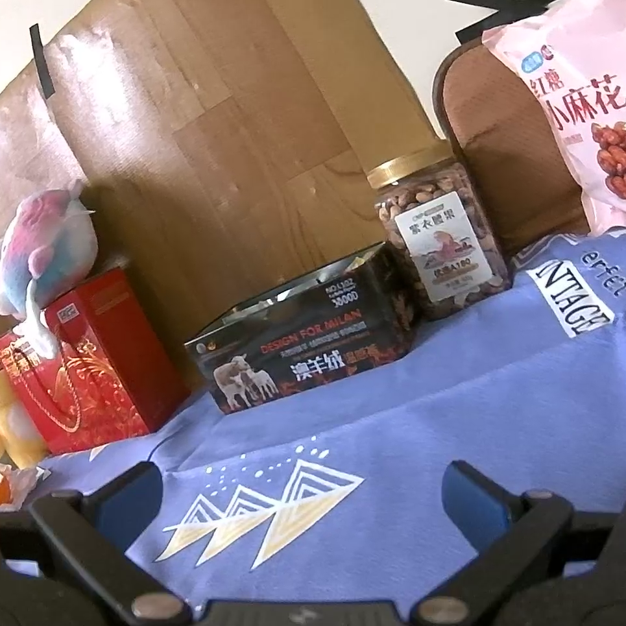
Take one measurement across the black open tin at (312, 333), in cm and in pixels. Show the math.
True span: about 21.3 cm
Opposite edges: (205, 382), (409, 290)
Apparent span = sqrt((409 - 205)^2 + (382 - 290)^2) = 224 px
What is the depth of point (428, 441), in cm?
25.6
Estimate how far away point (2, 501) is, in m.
0.489
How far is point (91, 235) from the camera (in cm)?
54.5
